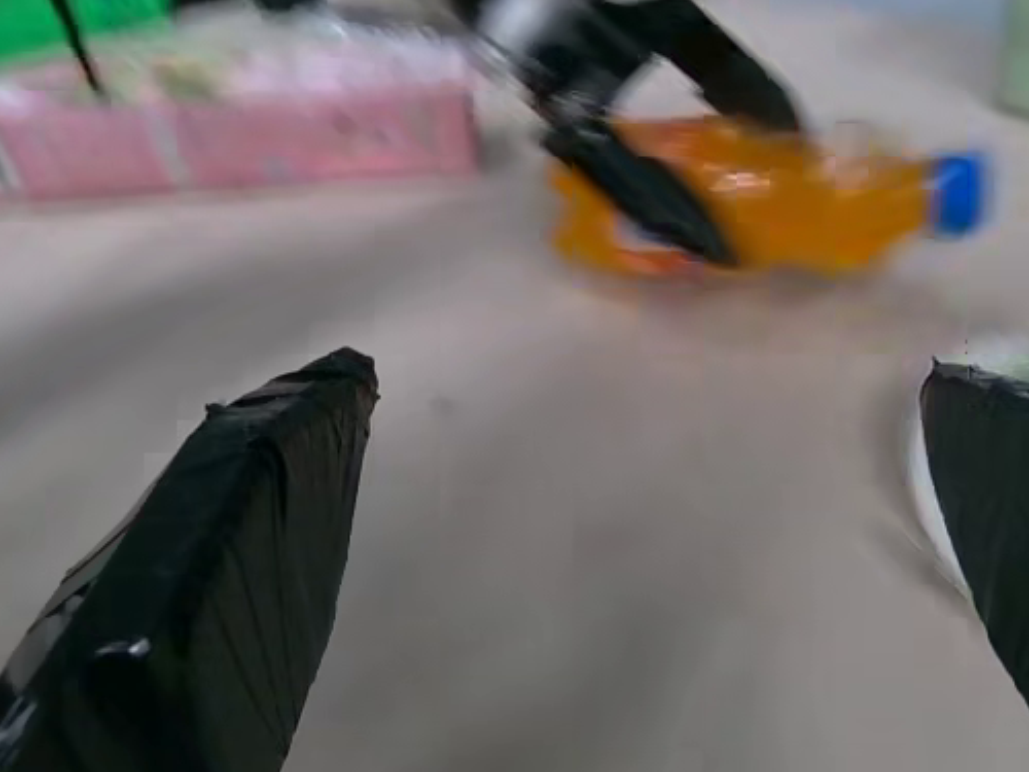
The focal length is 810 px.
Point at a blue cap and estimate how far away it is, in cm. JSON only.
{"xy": [957, 176], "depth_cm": 28.6}
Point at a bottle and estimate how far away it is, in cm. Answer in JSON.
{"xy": [840, 202], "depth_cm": 28.5}
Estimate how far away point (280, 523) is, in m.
0.071
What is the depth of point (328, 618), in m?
0.085
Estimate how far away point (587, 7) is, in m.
0.263
